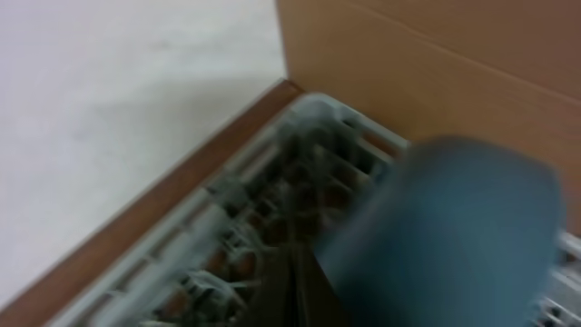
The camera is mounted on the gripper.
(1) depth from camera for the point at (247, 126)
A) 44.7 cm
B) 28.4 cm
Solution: A)
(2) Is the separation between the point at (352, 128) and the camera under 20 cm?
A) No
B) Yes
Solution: A)
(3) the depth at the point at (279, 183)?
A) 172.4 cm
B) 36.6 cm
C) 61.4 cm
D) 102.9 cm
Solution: B)
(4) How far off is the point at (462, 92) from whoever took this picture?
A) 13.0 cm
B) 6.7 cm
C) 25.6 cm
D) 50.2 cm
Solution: C)
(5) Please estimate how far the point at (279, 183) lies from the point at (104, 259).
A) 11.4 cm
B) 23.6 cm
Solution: B)
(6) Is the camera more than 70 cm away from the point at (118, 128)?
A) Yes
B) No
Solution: B)
